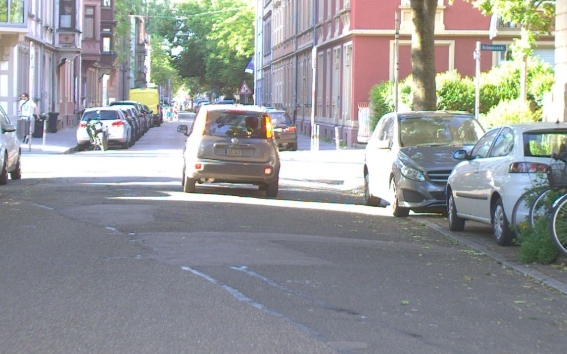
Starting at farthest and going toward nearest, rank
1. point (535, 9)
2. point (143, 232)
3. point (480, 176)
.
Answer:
point (535, 9) > point (480, 176) > point (143, 232)

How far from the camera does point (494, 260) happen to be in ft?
58.6

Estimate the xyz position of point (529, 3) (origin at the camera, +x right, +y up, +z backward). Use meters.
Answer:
(6.97, 4.89, -48.03)

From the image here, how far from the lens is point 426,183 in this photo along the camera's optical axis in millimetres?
24895

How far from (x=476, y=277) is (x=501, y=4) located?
34042 mm

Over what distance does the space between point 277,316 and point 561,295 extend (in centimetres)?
376

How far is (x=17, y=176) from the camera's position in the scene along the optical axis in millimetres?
31700

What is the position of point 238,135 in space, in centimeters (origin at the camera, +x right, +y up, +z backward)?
(-75, 68, -2817)

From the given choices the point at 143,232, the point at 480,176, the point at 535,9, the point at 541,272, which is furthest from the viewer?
the point at 535,9

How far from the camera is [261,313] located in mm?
12337

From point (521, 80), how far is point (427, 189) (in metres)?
29.5

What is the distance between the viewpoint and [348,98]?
66.4 m

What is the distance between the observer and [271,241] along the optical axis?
18.2 meters

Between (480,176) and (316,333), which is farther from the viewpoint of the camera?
(480,176)

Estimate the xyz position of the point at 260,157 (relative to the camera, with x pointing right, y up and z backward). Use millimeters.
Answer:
(-381, 317, -28183)

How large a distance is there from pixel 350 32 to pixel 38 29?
12.2 metres

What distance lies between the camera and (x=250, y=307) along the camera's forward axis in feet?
41.3

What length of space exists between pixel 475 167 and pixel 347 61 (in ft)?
147

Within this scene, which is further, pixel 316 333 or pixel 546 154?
pixel 546 154

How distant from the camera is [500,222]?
20.4m

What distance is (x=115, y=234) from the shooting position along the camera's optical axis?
1883 centimetres

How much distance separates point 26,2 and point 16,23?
102 cm
